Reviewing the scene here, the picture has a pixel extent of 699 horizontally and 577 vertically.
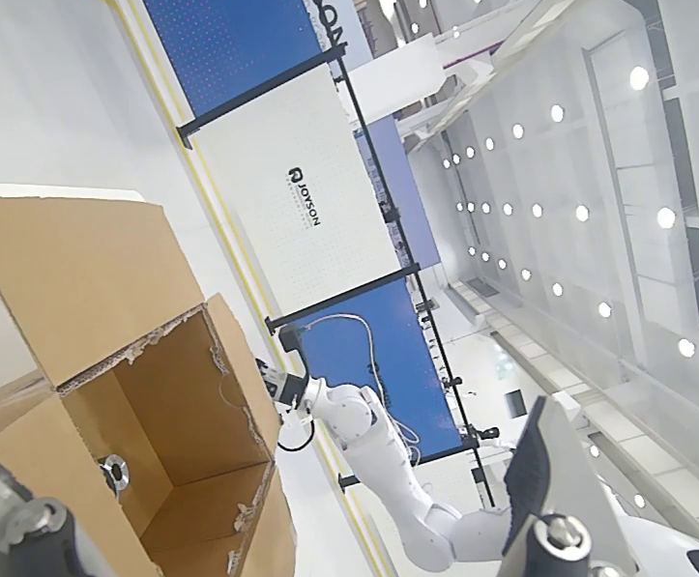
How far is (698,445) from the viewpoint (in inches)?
217.22

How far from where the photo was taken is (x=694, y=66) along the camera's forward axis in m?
4.953

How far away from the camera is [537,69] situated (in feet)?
23.417

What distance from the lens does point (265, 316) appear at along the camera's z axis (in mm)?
3465

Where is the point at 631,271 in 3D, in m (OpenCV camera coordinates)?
(3.582, -0.214, 6.214)

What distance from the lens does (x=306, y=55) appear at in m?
3.143

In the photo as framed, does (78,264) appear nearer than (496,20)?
Yes

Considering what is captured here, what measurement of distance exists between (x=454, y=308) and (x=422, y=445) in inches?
178.10

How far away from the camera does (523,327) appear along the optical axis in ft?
25.738

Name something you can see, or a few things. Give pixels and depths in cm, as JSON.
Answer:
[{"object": "box", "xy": [108, 301], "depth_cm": 35.4}]

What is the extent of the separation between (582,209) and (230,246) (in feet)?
17.318

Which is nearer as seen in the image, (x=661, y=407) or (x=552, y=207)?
(x=661, y=407)

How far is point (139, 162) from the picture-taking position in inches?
98.22

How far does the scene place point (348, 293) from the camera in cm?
337.3

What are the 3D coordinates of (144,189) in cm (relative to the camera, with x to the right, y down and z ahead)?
(-105.1, -50.8, 242.6)

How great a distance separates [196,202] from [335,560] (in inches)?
103.13

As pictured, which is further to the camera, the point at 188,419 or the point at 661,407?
the point at 661,407

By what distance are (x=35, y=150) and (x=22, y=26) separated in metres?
0.640
